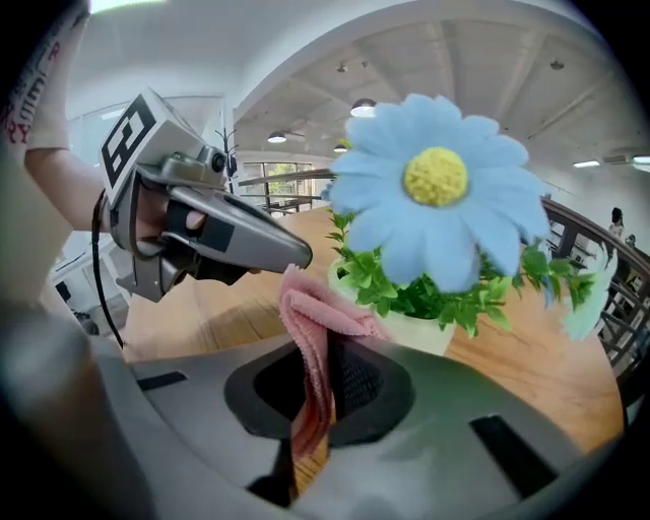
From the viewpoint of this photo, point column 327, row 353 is 8.9cm away.
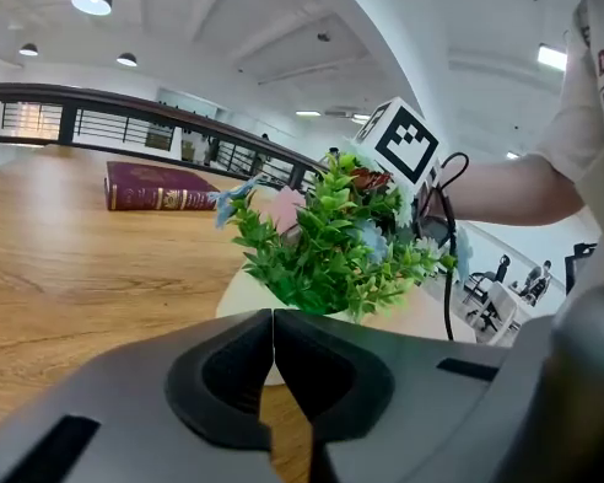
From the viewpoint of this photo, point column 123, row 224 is 19.0cm away.
